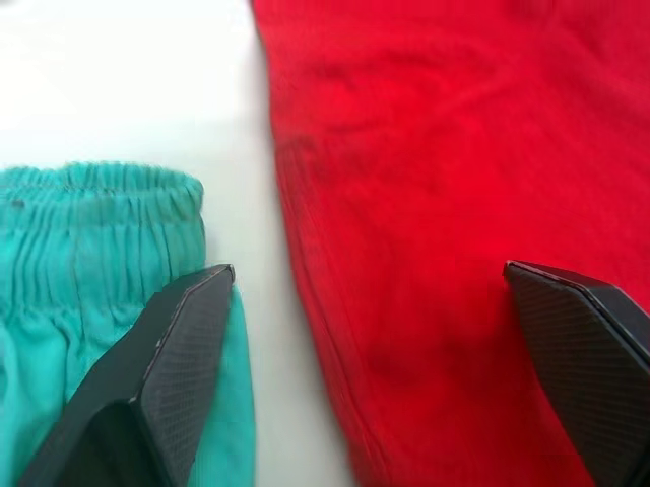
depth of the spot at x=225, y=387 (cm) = 8.5
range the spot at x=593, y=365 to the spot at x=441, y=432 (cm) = 3.2
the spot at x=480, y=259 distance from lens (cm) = 10.2
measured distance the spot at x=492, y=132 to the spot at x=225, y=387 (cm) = 10.4
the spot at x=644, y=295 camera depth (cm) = 10.2
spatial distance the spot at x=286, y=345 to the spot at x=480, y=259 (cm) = 5.5
